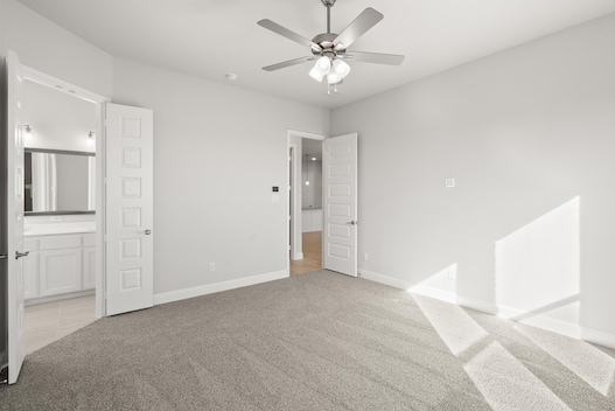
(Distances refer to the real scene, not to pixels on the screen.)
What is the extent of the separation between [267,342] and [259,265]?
6.60 ft

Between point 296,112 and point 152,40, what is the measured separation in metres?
2.39

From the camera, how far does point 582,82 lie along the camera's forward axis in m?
2.73

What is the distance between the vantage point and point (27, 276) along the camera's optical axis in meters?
4.03

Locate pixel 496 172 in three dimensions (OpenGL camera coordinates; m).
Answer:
(2.10, 0.37, -3.38)

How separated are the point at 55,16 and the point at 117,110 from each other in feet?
3.02

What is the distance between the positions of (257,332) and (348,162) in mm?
3003

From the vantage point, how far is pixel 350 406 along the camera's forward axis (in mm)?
1994

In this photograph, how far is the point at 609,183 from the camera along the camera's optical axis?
259 cm

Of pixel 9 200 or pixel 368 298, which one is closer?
pixel 9 200

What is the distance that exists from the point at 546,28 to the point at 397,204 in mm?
2530

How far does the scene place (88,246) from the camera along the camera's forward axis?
439 centimetres

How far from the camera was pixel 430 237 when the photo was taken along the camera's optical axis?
4080 mm

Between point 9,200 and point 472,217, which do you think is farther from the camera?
point 472,217

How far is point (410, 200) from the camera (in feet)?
14.1

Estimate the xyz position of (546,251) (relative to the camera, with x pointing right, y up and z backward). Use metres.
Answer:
(2.36, -0.45, -2.98)

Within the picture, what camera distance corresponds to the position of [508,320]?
3.26m

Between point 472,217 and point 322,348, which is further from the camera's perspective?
point 472,217

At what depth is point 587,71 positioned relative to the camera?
8.88 ft

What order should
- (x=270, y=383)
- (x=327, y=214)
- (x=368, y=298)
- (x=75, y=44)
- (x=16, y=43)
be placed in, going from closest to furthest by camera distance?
(x=270, y=383) → (x=16, y=43) → (x=75, y=44) → (x=368, y=298) → (x=327, y=214)

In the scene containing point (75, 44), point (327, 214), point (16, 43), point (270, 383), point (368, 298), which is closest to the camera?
point (270, 383)

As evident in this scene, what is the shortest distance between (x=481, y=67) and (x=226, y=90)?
10.7 ft

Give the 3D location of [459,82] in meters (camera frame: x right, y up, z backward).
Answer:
(1.84, 1.49, -3.71)
